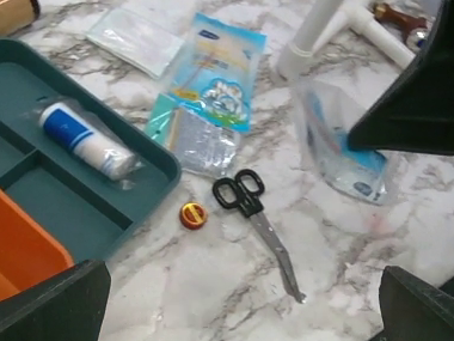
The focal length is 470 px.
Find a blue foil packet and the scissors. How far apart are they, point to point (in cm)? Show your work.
Blue foil packet: pixel (214, 72), depth ≈ 52.9 cm
Scissors: pixel (240, 192), depth ≈ 47.1 cm
Difference across the image ≈ 14.2 cm
Depth difference = 52.9 - 47.1 = 5.8 cm
Distance = √(difference across the image² + depth difference²) = √(14.2² + 5.8²) = 15.3 cm
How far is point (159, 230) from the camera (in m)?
0.43
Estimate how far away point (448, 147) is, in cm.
31.3
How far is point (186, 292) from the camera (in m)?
0.41
